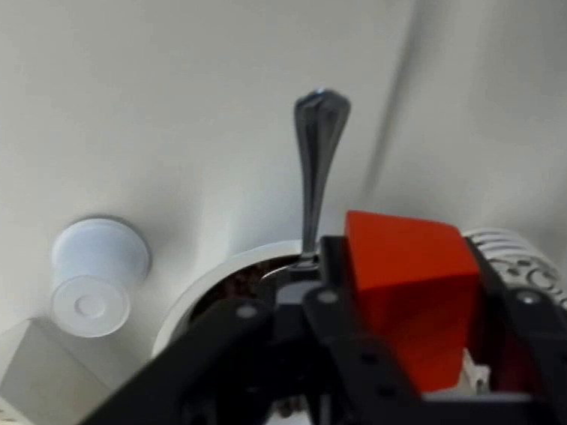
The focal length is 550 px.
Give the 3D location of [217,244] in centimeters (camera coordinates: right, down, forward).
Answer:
(-3.8, 1.8, 31.5)

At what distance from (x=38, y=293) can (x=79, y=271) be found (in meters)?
0.07

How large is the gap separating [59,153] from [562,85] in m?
0.28

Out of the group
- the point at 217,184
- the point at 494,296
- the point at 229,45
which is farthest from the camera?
the point at 217,184

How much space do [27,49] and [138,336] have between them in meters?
0.17

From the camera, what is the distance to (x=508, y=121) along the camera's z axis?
312mm

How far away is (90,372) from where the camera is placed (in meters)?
0.34

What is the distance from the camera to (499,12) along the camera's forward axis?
0.936 feet

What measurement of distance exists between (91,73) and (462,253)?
20.0 centimetres

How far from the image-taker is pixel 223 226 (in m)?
0.31

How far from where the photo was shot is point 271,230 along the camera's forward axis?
0.32m

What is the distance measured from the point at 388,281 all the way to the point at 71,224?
8.35 inches

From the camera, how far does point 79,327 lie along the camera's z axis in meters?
0.27

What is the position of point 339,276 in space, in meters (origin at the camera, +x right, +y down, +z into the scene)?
(0.014, 0.017, 0.141)

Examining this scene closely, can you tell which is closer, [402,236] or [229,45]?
[402,236]

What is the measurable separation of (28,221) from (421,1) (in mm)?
233

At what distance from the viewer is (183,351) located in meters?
0.11

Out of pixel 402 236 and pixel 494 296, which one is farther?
pixel 402 236

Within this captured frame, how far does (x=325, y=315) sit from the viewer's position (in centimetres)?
11.9

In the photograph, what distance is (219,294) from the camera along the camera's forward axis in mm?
296

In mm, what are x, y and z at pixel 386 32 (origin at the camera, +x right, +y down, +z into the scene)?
(53, -92, 280)

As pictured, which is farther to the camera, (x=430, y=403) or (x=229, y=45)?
(x=229, y=45)

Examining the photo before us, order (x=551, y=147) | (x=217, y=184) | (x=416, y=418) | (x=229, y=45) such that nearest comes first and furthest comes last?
(x=416, y=418), (x=229, y=45), (x=217, y=184), (x=551, y=147)
